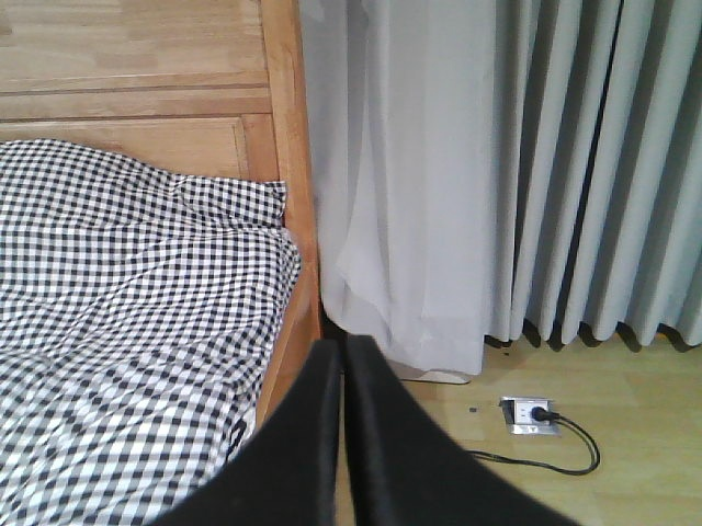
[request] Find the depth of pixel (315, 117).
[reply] About 121.5 cm.
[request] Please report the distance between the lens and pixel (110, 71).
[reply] Estimated at 109.0 cm.
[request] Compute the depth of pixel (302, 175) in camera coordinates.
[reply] Approximately 114.9 cm.
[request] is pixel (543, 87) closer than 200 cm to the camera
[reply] yes
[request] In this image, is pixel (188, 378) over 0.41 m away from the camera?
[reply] yes
